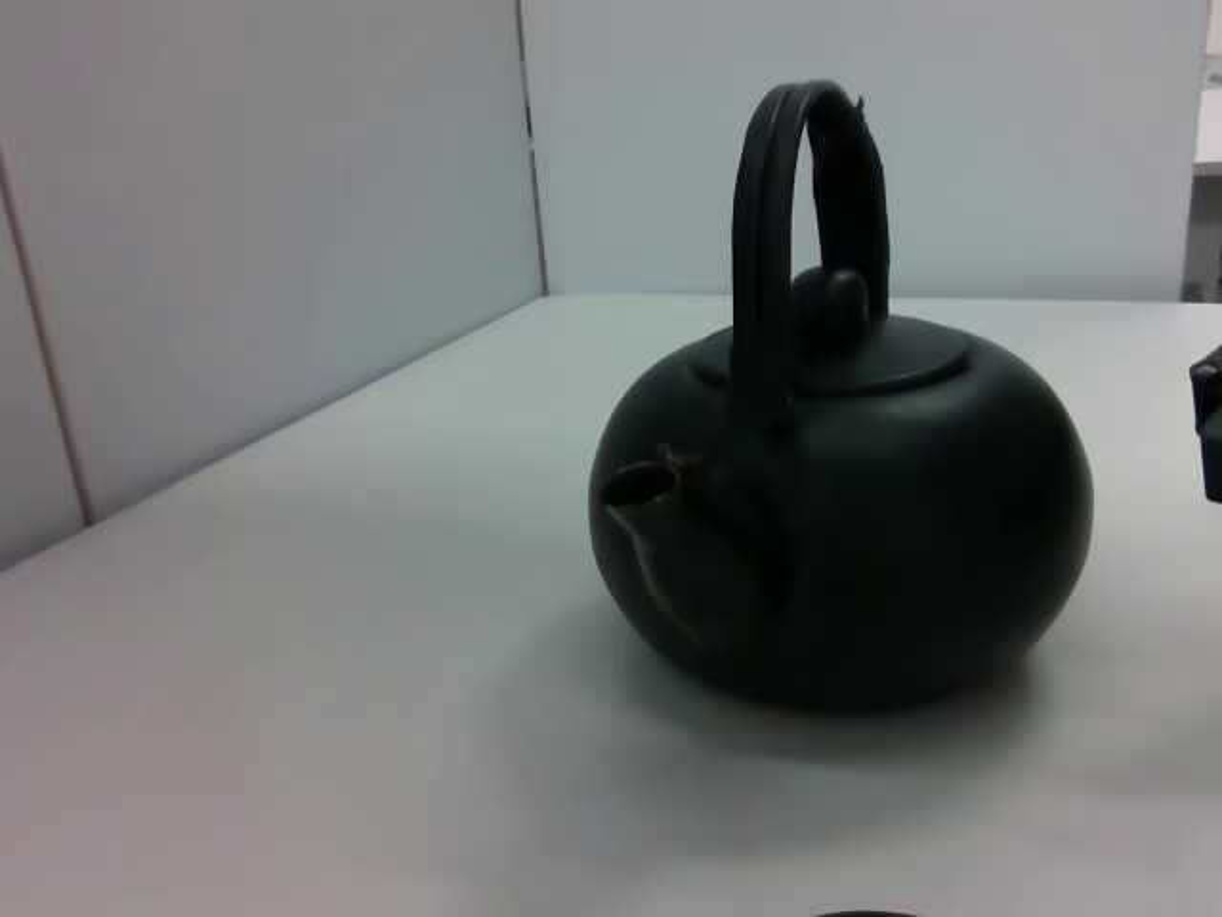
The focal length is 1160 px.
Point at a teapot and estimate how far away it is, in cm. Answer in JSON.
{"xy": [842, 535], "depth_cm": 26.6}
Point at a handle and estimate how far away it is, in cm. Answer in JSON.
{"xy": [764, 230], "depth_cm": 26.2}
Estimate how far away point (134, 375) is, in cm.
50.0
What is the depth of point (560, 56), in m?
0.762
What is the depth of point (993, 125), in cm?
67.5
